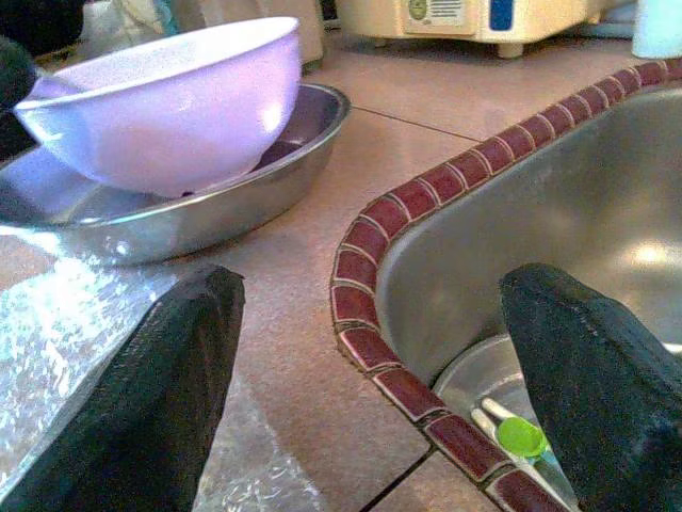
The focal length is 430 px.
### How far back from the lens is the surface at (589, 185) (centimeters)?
28.3 centimeters

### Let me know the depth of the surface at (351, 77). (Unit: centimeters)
37.1 centimeters

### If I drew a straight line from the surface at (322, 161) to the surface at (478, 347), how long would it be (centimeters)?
15.7 centimeters

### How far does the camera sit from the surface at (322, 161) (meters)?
0.186 meters

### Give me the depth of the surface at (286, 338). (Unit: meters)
0.139 meters

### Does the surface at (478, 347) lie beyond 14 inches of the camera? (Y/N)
N

